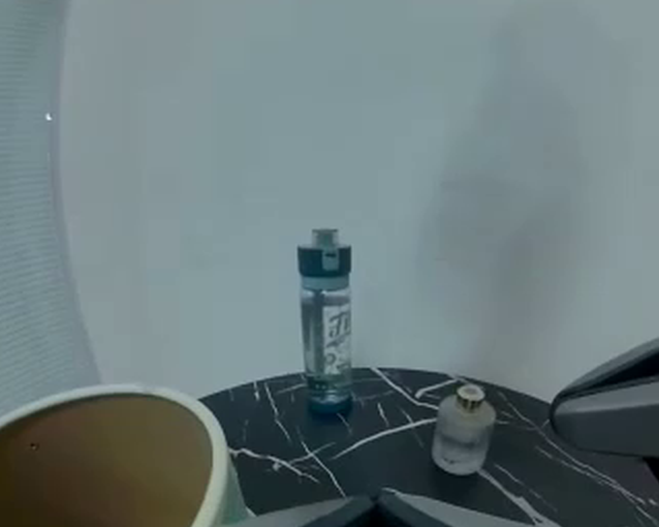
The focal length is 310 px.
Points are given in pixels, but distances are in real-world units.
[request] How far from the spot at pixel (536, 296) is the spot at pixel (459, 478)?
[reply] 15.4 in
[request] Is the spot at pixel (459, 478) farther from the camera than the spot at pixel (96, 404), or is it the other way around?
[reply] the spot at pixel (459, 478)
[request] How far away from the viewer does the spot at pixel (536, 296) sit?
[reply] 20.1 in
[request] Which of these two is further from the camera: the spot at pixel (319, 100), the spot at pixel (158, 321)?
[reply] the spot at pixel (158, 321)
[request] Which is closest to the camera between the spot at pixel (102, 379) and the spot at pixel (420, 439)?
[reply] the spot at pixel (420, 439)
